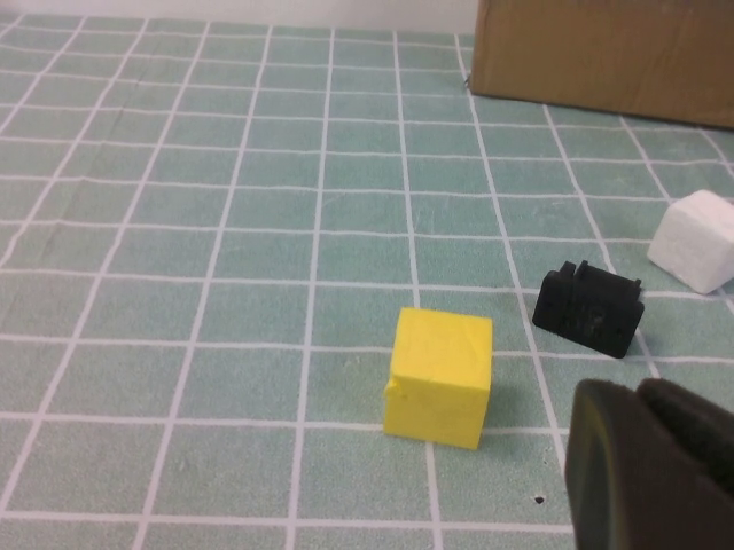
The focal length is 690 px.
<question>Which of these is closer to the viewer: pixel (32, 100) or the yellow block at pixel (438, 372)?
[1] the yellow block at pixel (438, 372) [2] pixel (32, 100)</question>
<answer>1</answer>
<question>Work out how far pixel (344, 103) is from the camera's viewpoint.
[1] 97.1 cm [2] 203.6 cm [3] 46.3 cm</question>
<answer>3</answer>
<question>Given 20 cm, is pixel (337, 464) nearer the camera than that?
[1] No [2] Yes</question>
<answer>1</answer>
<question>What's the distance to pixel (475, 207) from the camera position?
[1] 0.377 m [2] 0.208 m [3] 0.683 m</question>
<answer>1</answer>
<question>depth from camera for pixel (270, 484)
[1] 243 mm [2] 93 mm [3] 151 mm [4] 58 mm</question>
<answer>1</answer>
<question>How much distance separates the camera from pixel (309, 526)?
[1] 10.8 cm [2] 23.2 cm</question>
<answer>2</answer>
